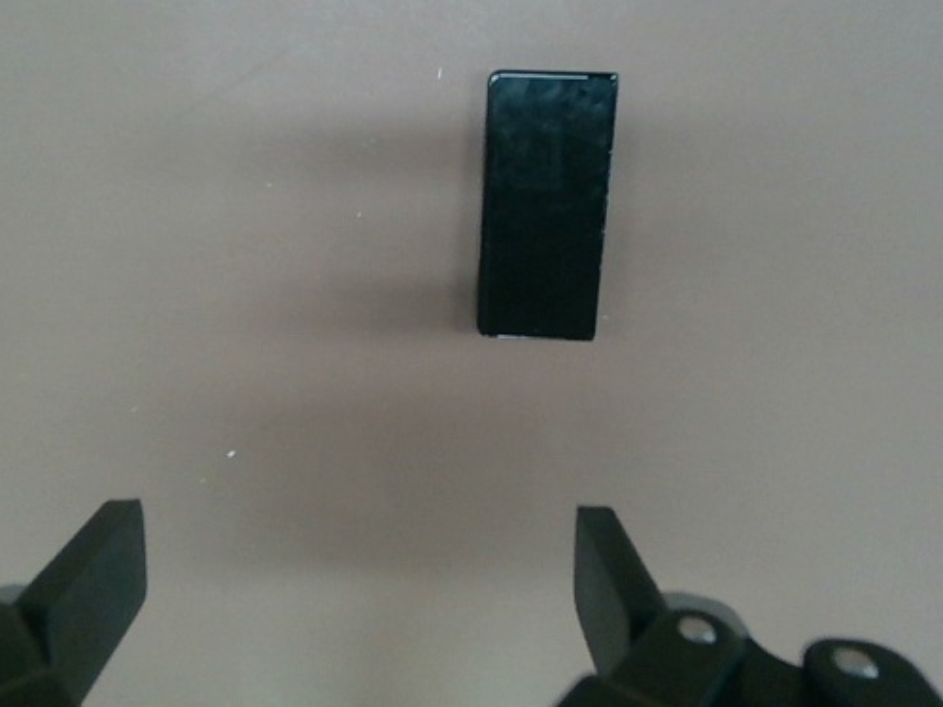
Q: pointing at the phone at (550, 121): required horizontal and vertical move
A: right by 3.5 in and up by 4.2 in
